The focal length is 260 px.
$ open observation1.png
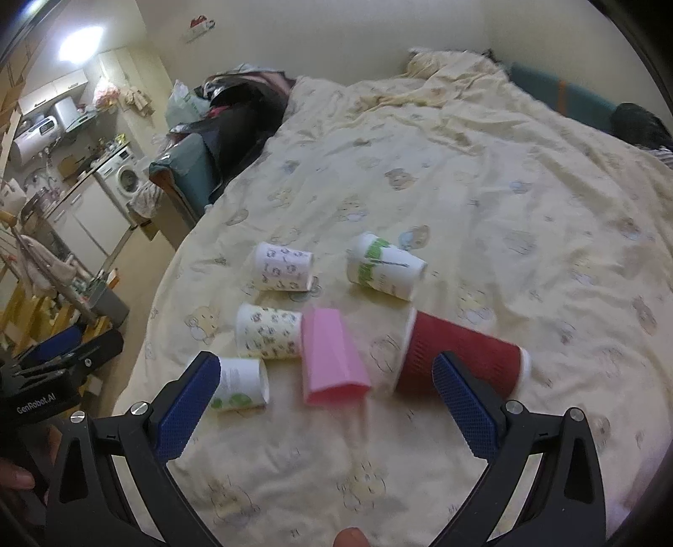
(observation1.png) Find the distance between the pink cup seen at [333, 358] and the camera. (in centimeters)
23.5cm
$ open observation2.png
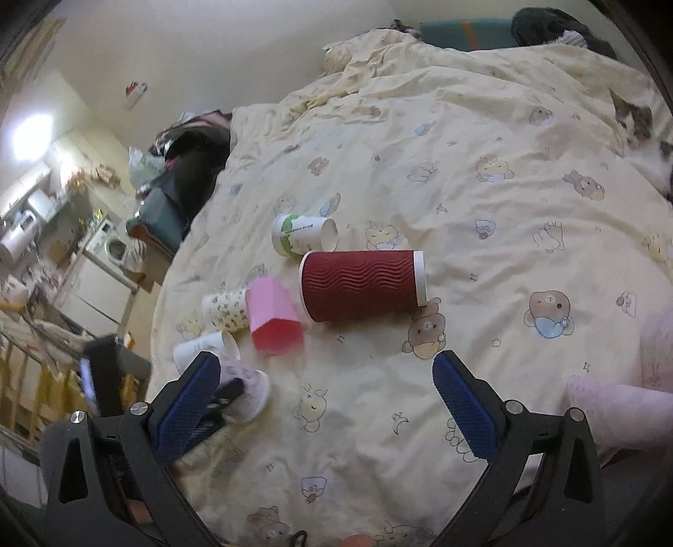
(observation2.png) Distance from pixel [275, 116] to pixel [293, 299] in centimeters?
105.3cm
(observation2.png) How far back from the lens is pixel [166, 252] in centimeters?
65.1cm
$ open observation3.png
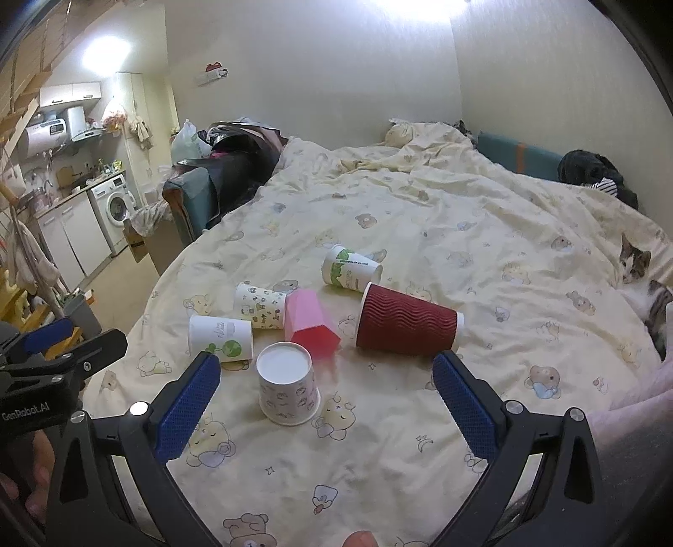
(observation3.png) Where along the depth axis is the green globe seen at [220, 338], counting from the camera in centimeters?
29.6cm
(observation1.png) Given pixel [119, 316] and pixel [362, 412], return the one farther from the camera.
pixel [119, 316]
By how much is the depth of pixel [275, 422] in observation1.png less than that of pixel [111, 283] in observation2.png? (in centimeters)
181.0cm
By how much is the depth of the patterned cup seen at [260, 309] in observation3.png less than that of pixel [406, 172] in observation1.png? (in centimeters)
12.7cm
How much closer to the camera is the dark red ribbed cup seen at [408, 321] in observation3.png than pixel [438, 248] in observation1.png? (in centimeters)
5.0cm
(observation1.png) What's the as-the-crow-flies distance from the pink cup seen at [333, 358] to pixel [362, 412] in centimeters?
6.8cm
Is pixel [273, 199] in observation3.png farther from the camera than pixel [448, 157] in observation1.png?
yes
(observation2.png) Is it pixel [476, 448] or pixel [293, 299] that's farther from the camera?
pixel [293, 299]
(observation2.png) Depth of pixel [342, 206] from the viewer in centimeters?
41.7cm
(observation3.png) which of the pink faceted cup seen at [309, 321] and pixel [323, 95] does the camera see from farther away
pixel [323, 95]
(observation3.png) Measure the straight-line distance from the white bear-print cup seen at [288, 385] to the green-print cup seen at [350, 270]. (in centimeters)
22.8cm
